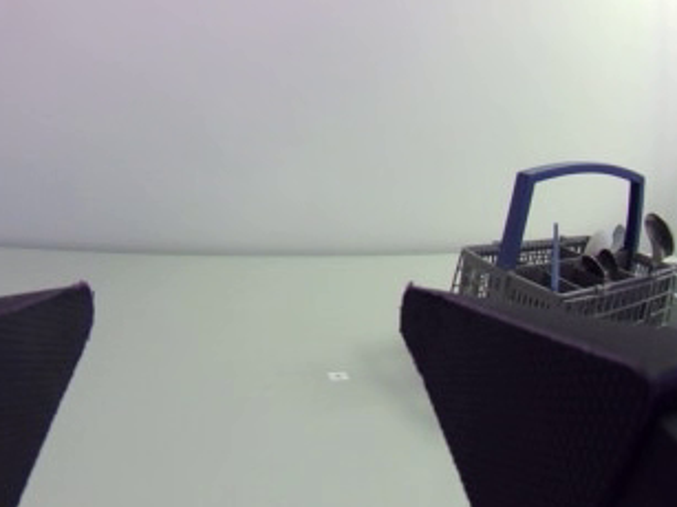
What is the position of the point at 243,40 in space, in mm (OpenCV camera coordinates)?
(-142, -329, 715)

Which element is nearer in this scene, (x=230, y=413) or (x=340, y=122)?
(x=230, y=413)

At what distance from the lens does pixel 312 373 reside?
0.479 metres

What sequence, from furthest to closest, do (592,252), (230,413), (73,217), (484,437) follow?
(73,217) > (592,252) > (230,413) > (484,437)

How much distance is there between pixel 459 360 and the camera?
90 millimetres

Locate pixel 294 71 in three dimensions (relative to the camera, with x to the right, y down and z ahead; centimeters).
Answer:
(-6.5, -28.7, 75.3)

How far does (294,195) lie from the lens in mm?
813

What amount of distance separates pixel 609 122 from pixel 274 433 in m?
0.973

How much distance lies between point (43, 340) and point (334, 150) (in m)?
0.757

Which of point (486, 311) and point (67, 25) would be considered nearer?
point (486, 311)

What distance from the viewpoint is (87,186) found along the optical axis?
0.712m

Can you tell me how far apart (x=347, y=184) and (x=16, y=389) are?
0.781m

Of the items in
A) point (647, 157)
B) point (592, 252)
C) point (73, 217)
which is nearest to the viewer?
point (592, 252)

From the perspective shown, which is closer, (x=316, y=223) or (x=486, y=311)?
(x=486, y=311)

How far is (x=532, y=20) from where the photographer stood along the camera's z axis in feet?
2.778

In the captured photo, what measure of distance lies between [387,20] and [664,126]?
31.38 inches

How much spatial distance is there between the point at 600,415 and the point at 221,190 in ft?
2.506

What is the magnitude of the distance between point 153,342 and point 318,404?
190 mm

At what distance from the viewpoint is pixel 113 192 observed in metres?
0.728

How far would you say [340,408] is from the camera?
0.427m

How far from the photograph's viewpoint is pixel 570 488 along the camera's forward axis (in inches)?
2.33

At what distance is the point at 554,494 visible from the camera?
62 millimetres

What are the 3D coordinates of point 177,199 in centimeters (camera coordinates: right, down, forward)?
(-25.4, -8.3, 76.0)
